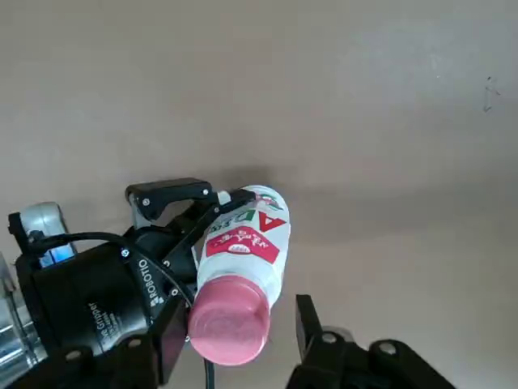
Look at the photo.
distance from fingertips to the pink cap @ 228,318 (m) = 0.010
